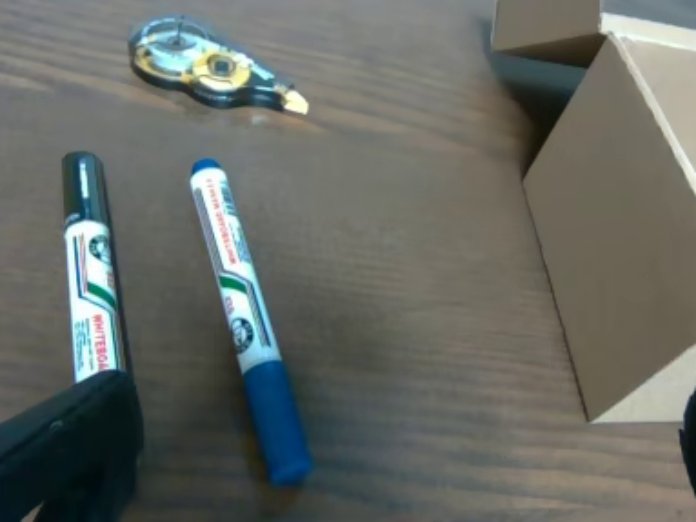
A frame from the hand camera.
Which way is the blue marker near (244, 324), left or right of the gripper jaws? left
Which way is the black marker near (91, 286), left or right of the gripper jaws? left
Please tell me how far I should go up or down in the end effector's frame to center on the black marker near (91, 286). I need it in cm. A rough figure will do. 5 centimeters down
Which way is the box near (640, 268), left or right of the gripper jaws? right
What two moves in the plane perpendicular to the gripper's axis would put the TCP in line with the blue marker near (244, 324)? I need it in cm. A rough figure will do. 6 centimeters left, 6 centimeters down
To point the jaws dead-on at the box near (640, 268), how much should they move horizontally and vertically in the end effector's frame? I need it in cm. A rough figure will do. 9 centimeters right, 5 centimeters down
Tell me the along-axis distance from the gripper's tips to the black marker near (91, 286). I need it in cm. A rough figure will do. 10 centimeters
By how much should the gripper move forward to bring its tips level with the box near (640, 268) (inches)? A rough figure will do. 4 inches
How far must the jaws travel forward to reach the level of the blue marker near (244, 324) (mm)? 102 millimeters
